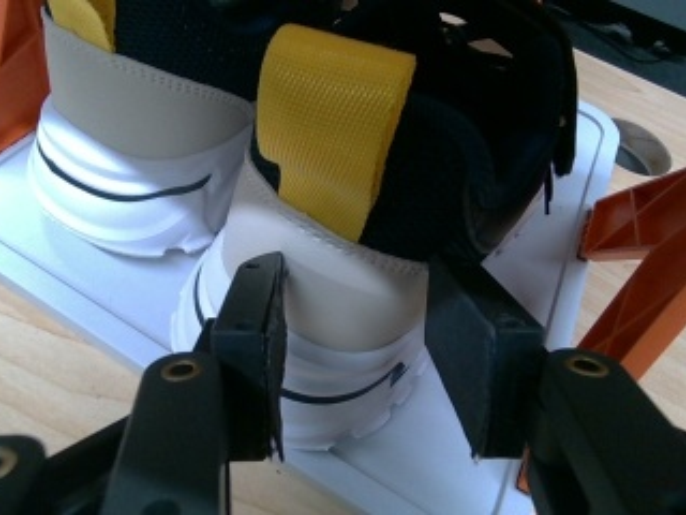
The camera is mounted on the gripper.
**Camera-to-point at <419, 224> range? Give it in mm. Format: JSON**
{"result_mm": 109}

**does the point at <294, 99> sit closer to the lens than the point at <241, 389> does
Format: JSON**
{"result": false}

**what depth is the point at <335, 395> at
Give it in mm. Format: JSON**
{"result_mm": 137}

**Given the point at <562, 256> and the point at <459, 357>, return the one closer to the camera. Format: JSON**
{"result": "point at <459, 357>"}

